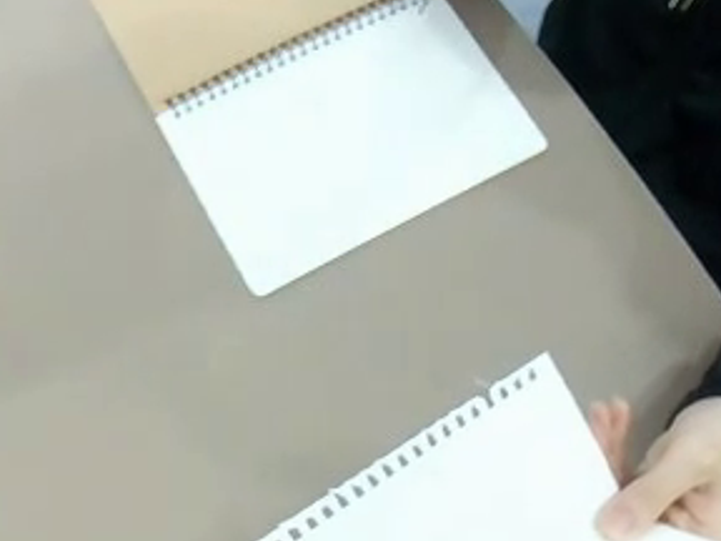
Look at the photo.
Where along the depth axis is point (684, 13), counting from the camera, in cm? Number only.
54.4
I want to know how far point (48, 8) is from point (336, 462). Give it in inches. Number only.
14.8
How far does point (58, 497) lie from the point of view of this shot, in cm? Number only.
49.4
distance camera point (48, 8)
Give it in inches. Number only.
23.9
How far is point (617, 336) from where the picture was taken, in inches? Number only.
20.9
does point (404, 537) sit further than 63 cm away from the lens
no
